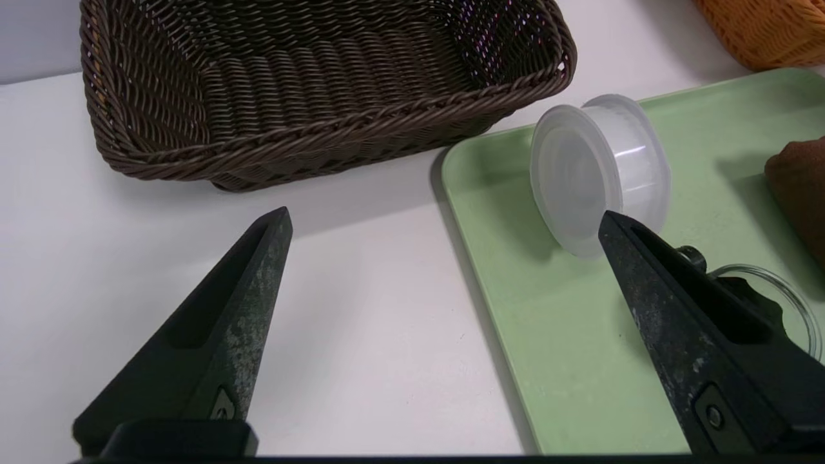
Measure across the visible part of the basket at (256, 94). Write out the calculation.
Actual size ≈ 27.6 cm
Opposite edges: (86, 95), (550, 95)
Size in pixels = 550 - 86 = 464 px
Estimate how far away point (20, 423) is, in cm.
26.7
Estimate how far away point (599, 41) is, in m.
0.41
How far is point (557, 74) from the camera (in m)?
0.26
